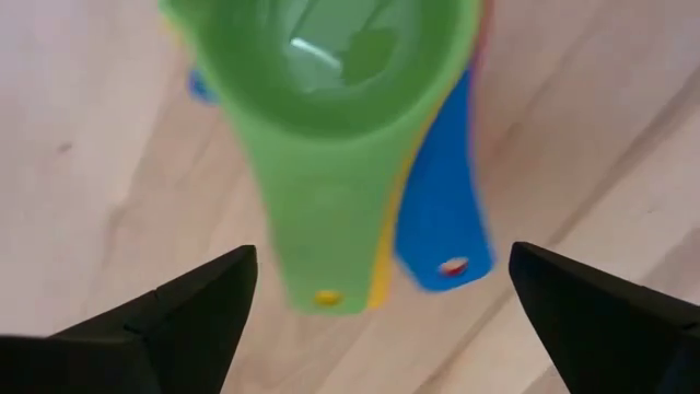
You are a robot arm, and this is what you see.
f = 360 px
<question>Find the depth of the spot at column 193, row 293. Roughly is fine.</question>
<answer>7 cm.</answer>
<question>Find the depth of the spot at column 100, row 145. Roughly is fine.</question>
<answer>17 cm.</answer>
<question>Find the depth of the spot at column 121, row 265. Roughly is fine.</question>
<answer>19 cm.</answer>
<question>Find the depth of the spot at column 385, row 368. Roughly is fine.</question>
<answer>20 cm.</answer>
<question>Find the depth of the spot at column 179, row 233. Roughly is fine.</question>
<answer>18 cm.</answer>
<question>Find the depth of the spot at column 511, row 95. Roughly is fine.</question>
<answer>15 cm.</answer>
